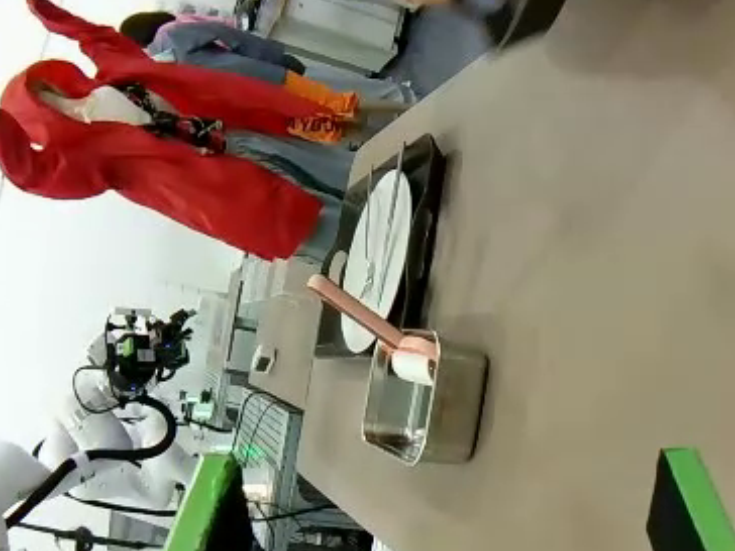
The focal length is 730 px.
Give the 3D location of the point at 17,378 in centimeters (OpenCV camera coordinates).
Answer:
(-229.3, 65.7, 436.2)

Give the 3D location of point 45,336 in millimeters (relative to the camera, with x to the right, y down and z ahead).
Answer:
(-2118, 390, 4470)

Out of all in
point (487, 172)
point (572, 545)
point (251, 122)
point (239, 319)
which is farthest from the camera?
point (239, 319)

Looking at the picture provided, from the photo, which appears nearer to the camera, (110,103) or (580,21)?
(580,21)

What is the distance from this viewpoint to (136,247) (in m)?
4.771

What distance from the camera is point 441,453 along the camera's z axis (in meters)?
0.648

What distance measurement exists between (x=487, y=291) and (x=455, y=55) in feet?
10.458

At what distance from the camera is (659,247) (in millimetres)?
472

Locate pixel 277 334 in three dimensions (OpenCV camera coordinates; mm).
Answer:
(-325, 209, 2610)

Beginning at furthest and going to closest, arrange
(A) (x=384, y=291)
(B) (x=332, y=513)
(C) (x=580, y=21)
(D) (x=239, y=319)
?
(D) (x=239, y=319)
(B) (x=332, y=513)
(A) (x=384, y=291)
(C) (x=580, y=21)

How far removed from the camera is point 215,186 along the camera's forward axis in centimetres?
180.6

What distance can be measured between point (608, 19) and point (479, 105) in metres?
0.251

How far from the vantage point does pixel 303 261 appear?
2007 millimetres

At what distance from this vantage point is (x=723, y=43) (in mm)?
441

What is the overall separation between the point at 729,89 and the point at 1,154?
1539mm

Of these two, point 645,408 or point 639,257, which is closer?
point 645,408

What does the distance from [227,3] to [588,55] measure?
5.203m

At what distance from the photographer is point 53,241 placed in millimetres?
4528

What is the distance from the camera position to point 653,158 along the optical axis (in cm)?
49.6

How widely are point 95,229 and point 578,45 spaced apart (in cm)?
449.3

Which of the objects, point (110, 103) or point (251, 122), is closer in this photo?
point (110, 103)

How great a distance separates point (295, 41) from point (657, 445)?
452.0 centimetres

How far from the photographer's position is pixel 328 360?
1.208m
